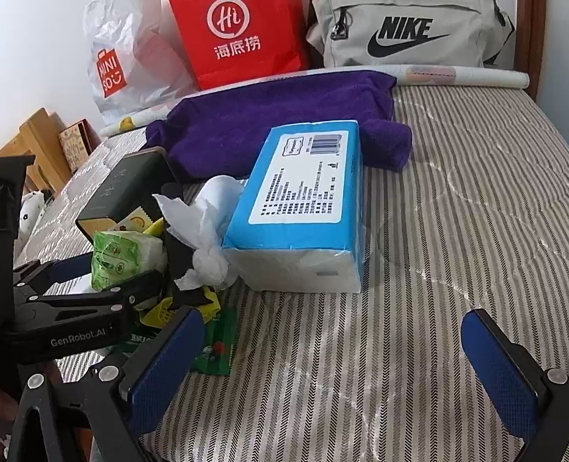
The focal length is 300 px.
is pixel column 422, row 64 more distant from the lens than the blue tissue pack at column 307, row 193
yes
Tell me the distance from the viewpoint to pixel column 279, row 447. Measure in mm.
159 mm
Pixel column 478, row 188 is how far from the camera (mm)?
251 mm
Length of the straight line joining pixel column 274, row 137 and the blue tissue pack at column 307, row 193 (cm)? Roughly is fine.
10 cm
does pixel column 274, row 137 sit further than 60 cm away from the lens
no
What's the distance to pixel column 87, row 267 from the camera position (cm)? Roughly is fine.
24 cm
